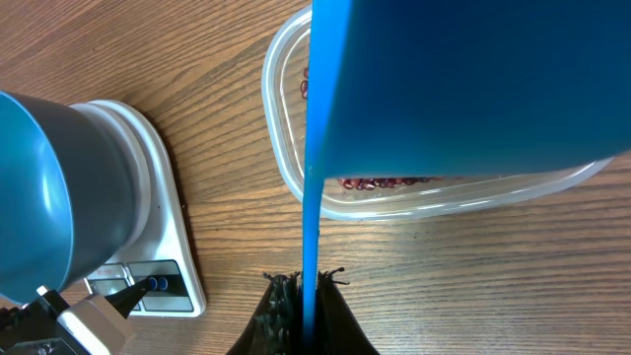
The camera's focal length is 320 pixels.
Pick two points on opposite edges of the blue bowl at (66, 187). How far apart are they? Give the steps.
Actual size ≈ 13.2 cm
Opposite edges: (67, 107), (67, 285)
Size in pixels = 285 - 107 = 178 px
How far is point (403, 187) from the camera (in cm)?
17.6
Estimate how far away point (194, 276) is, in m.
0.300
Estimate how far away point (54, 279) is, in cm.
27.1
